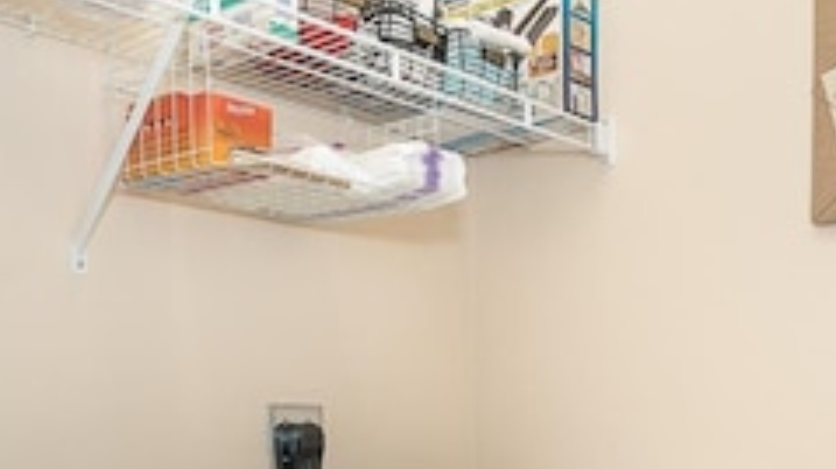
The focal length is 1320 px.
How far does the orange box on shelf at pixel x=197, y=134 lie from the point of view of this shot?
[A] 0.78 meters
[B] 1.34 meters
[B]
